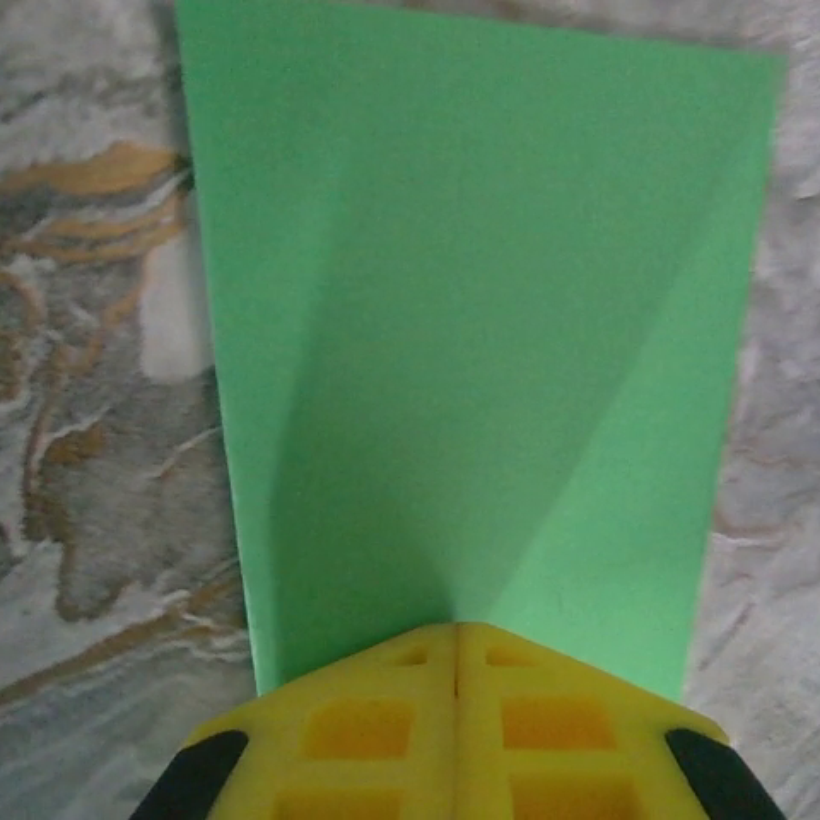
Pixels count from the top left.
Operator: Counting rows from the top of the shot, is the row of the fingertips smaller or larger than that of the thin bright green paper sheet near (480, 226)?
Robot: larger
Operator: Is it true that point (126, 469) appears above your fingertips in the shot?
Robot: yes
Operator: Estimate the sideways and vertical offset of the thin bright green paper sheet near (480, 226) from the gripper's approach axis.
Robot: right: 0.3 centimetres, up: 5.7 centimetres
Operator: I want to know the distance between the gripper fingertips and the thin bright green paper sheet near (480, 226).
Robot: ~5.9 centimetres
